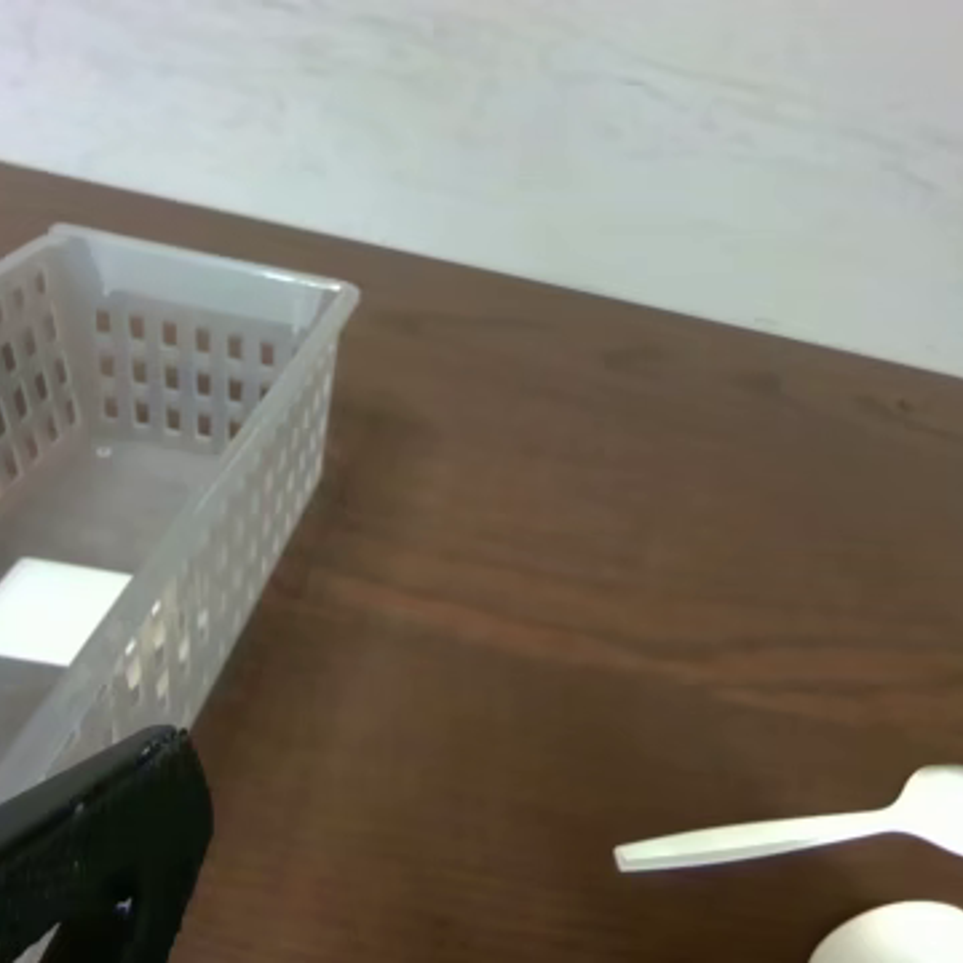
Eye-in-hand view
Which half of the frame is the worse place to drop a tool that must not touch the spoon at 819,835, left or right?
[A] left [B] right
B
With sorted(objs, key=lambda o: -o.x), would the spoon at 819,835 appear before or after a detection at the image's centre column?
[A] before [B] after
A
To get the white basket at 153,378 centred in the shot as soon as possible, should the camera turn left or right?
[A] left [B] right
A
